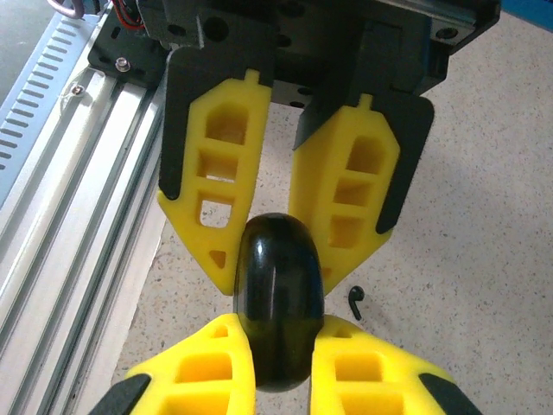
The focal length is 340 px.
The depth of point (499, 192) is 42 centimetres.
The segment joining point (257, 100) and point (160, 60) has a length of 32 centimetres.
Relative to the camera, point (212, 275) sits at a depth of 10 centimetres.
